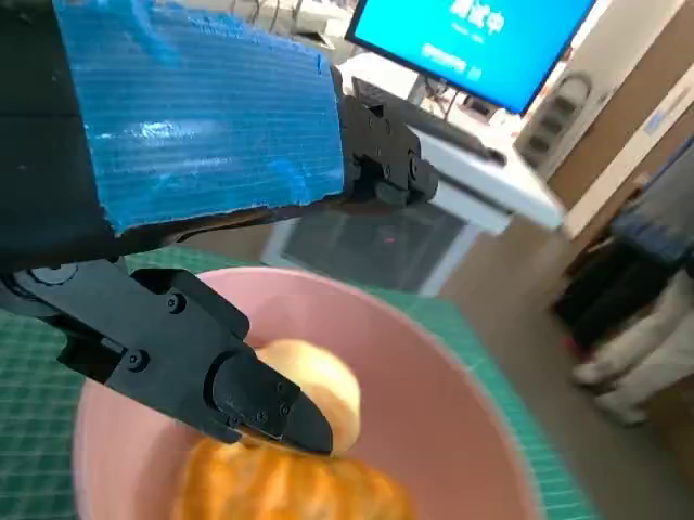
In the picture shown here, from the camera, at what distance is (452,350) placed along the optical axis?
0.412 metres

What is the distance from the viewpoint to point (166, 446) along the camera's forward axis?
0.627ft

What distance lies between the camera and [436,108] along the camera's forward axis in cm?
120.4

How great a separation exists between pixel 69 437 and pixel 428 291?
1097 mm

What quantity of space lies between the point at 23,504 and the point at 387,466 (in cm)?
17.8

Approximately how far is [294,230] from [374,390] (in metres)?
1.011

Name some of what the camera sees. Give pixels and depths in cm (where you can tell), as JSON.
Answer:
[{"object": "golden bread", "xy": [287, 488]}, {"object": "bowl", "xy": [434, 368], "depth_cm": 24.9}, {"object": "bun", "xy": [324, 386]}]

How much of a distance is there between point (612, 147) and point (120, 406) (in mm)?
3137

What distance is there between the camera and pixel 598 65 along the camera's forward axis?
2837 mm

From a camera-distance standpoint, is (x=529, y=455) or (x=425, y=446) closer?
(x=425, y=446)

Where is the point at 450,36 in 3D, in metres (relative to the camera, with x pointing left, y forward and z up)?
(-0.236, 0.947, 0.508)

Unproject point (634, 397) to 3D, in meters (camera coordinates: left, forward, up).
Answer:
(-1.129, 1.642, -0.526)

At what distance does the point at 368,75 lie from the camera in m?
1.145

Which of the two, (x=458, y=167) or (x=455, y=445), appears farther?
(x=458, y=167)

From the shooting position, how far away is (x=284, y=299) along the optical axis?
0.800ft

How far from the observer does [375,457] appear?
0.825 ft

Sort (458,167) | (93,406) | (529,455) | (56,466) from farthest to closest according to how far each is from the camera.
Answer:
(458,167) > (529,455) > (56,466) > (93,406)

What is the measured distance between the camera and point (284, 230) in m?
1.249
